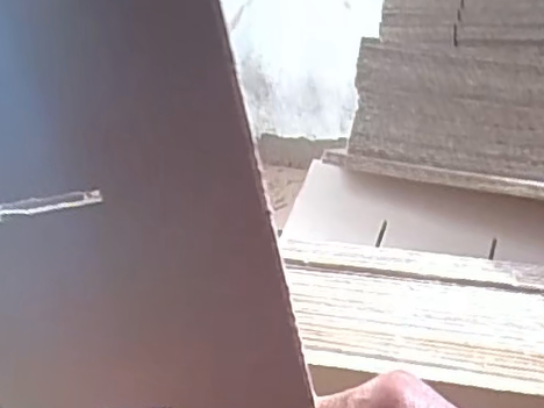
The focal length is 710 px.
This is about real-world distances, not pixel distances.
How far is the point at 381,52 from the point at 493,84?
0.108 m

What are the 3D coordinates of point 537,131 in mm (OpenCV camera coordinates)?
(230, -62, 604)

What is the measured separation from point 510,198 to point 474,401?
22.8cm

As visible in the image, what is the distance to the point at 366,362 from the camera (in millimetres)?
444

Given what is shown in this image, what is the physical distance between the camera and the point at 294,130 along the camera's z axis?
1.038 m

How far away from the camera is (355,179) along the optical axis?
2.101 feet

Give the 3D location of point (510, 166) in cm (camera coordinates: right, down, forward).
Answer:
(20.7, -3.2, 60.4)

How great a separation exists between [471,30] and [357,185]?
0.811 feet

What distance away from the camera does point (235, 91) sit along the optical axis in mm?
240

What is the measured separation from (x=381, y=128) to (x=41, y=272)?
1.368ft

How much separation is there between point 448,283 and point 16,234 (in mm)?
330

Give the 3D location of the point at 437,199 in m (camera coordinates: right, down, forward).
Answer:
(0.144, -0.004, 0.607)

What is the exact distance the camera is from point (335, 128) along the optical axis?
101.9 centimetres

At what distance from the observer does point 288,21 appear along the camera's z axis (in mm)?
1067

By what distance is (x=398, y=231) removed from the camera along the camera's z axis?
63.0 cm

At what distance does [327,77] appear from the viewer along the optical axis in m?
1.107

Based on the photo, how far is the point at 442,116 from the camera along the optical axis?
0.638m
